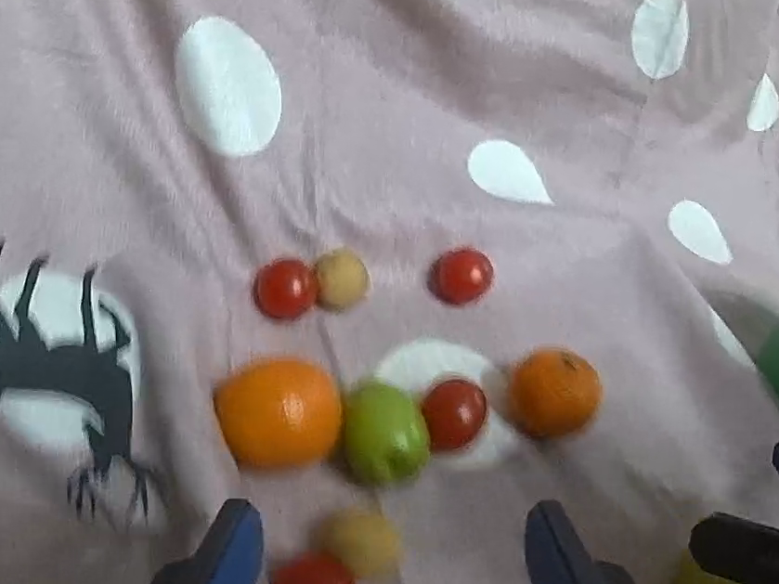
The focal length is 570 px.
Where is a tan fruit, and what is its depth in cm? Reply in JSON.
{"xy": [342, 270], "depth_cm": 26.4}
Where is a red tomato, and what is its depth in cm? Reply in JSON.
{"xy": [455, 408], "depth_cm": 22.3}
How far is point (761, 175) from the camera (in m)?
0.463
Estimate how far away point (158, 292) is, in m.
0.208
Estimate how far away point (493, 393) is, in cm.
26.2
